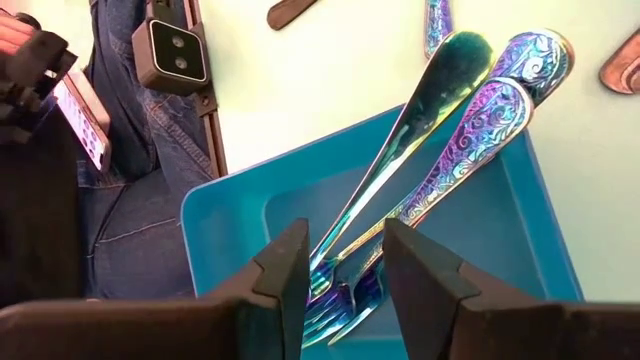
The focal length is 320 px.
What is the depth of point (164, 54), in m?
0.24
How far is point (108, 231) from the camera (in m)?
0.47
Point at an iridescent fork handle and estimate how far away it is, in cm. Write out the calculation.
Position in the image: (438, 20)
Endpoints: (425, 29), (452, 29)
Span in pixels = 452 - 425 = 27 px
Real span ≈ 1.5 cm
Distance from the camera = focal length * real span / span in pixels = 320 * 1.5 / 27 = 17.8 cm
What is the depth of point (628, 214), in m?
0.14
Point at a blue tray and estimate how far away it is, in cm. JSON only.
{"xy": [492, 221], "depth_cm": 17.3}
